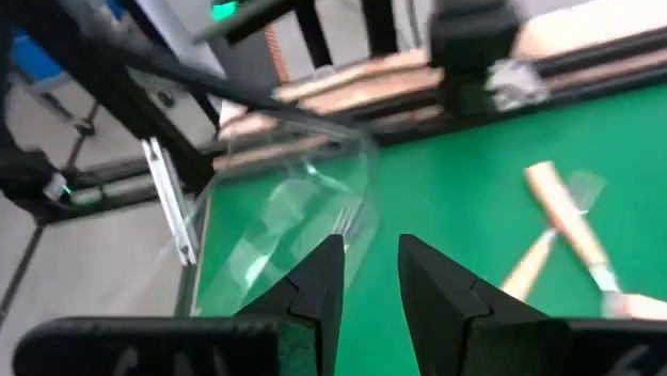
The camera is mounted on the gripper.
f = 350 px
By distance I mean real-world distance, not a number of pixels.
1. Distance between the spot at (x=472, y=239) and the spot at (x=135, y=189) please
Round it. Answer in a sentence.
The Euclidean distance from the spot at (x=472, y=239) to the spot at (x=135, y=189) measures 47 cm.
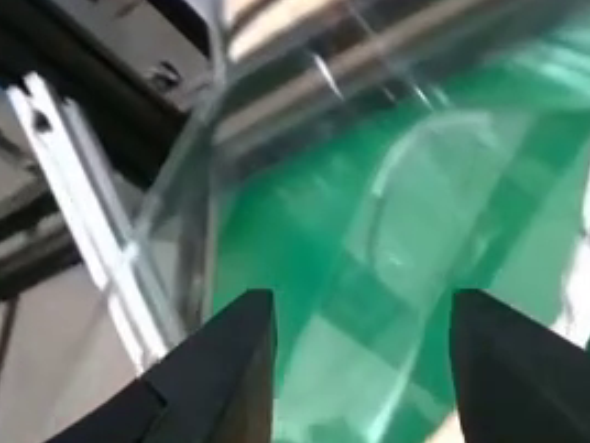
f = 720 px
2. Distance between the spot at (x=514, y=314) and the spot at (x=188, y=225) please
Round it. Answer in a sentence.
The Euclidean distance from the spot at (x=514, y=314) to the spot at (x=188, y=225) measures 27 cm.
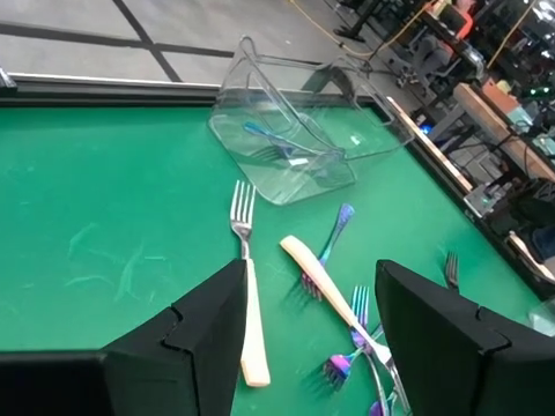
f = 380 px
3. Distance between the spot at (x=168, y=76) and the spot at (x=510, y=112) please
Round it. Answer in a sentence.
The Euclidean distance from the spot at (x=168, y=76) to the spot at (x=510, y=112) measures 186 cm.
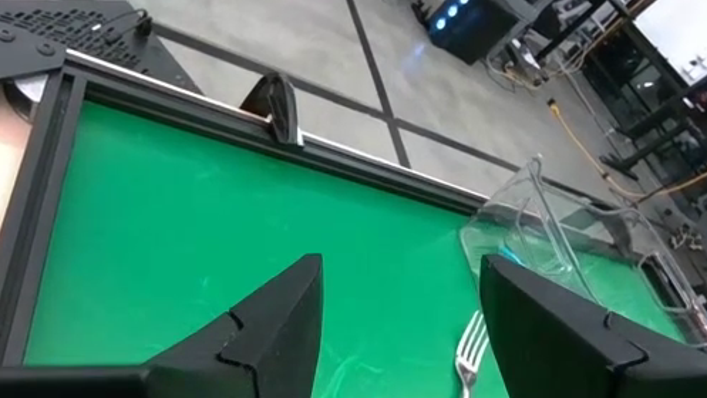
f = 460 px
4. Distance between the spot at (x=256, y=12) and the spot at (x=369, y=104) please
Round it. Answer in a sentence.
The Euclidean distance from the spot at (x=256, y=12) to the spot at (x=369, y=104) measures 67 cm.
